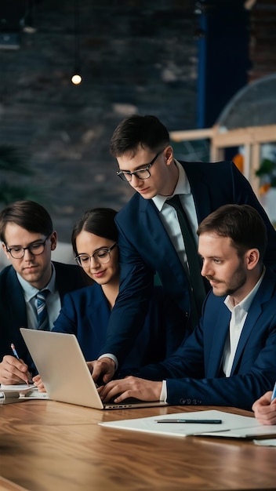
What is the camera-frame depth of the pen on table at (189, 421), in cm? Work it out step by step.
Edge pixels: (156, 421), (221, 421)
Physical size parallel to the image plane ≈ 16.6 cm
Size in pixels = 221 − 156 = 65 px
Focal length ≈ 890 px
Distance = focal length × physical size ÷ size in pixels = 890 × 16.6 ÷ 65 = 227.3 cm
